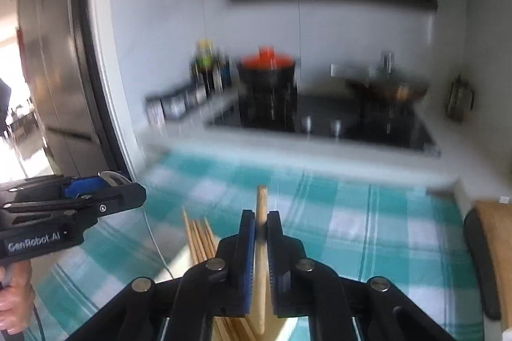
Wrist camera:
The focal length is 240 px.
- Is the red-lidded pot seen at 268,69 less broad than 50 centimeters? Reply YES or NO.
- YES
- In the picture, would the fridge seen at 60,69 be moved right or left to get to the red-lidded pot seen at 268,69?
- right
